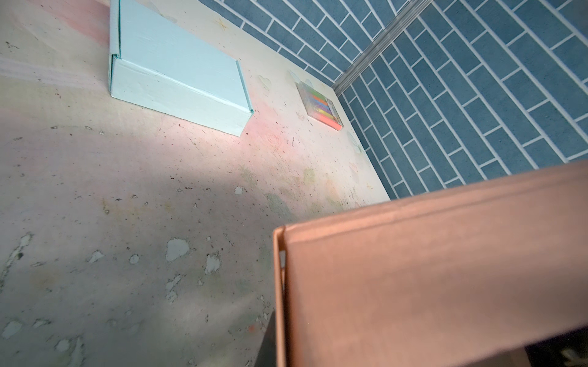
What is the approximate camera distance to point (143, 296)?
0.524 feet

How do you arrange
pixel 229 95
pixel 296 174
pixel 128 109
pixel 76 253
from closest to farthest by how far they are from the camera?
pixel 76 253 → pixel 128 109 → pixel 229 95 → pixel 296 174

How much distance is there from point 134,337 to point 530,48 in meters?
0.86

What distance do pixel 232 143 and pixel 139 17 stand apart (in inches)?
6.14

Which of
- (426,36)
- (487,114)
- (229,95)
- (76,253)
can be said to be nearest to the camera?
(76,253)

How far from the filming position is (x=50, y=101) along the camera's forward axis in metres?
0.18

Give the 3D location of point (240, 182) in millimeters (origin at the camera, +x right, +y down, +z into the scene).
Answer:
(-61, -22, 273)

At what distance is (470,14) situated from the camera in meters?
0.55

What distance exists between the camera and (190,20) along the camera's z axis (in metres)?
0.36

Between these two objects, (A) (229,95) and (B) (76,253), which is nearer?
(B) (76,253)

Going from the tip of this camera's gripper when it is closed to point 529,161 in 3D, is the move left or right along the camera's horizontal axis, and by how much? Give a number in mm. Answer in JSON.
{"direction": "right", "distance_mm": 571}

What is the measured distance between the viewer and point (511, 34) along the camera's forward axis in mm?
500

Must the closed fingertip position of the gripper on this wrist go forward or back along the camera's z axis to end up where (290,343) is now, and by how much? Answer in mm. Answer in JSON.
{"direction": "back", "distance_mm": 46}

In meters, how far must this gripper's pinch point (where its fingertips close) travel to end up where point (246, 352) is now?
0.13

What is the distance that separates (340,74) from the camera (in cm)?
77.9

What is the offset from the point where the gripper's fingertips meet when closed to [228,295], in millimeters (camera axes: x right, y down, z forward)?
(-55, 36, 108)

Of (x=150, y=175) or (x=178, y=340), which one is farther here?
(x=150, y=175)

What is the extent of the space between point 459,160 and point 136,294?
746 mm

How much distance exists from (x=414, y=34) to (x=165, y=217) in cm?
84.6

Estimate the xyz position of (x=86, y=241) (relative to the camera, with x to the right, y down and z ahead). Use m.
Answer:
(-0.148, 0.028, 0.152)

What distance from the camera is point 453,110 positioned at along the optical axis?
1.903 ft

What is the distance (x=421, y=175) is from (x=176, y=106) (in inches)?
26.77

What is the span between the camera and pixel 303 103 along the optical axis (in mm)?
527

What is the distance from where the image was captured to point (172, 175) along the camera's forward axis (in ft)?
0.71

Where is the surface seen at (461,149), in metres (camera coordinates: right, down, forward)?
(0.485, -0.130, 0.569)

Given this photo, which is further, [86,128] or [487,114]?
[487,114]

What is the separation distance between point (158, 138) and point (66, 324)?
0.17 metres
